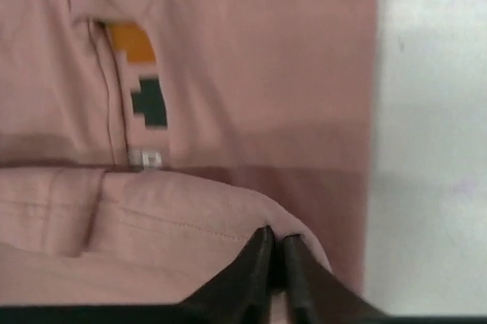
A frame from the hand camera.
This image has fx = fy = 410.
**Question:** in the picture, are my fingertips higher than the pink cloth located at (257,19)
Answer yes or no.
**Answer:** no

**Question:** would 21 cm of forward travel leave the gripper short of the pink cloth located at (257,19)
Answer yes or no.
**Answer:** no

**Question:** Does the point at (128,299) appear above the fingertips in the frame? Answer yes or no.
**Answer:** no

